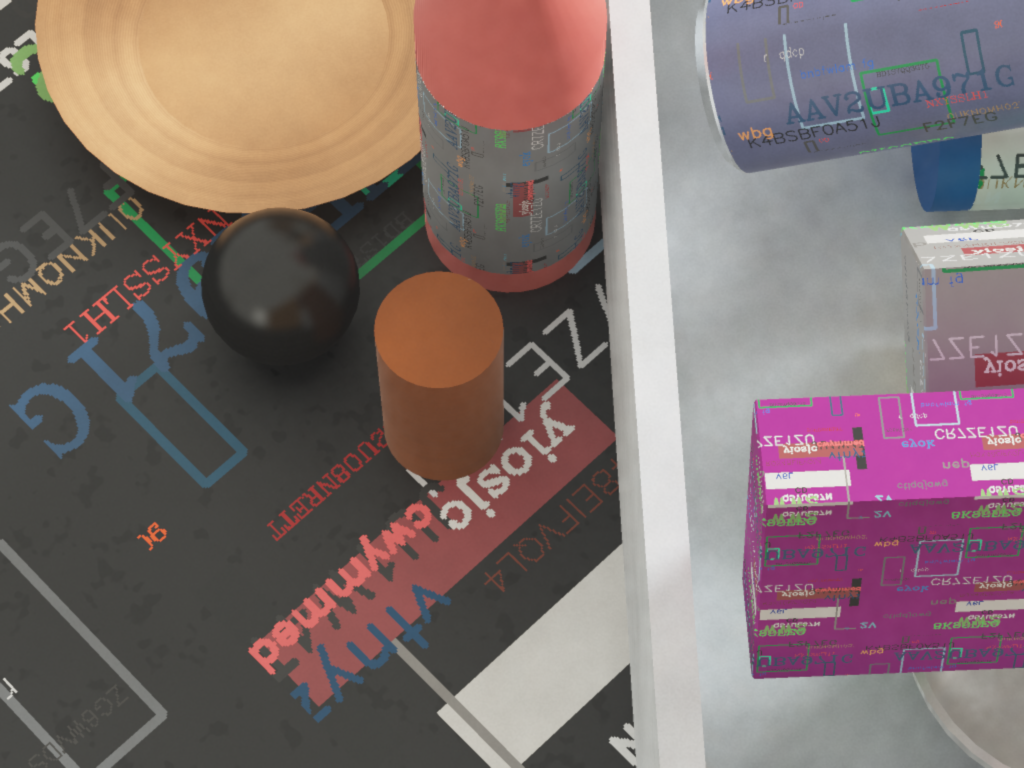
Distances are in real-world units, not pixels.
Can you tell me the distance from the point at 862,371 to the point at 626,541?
0.384 ft

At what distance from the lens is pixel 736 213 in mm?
1070

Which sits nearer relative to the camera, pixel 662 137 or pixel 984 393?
pixel 984 393

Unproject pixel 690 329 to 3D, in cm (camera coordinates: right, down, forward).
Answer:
(6.5, -2.0, 105.1)

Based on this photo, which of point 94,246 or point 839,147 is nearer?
point 839,147

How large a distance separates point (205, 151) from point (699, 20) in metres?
0.20

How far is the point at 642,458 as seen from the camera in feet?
2.96

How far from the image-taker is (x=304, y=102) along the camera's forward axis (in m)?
1.09

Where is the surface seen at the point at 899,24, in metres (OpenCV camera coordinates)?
(0.129, -0.120, 0.956)

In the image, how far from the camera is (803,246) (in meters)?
1.06

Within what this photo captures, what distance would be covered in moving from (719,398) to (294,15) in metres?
0.23

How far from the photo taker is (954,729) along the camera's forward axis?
0.94 metres

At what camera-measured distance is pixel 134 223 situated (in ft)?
3.52

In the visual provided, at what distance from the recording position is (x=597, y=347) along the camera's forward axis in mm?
1051

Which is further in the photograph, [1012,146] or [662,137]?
[662,137]

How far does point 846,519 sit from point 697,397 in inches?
8.28

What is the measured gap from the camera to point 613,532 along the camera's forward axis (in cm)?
102.1
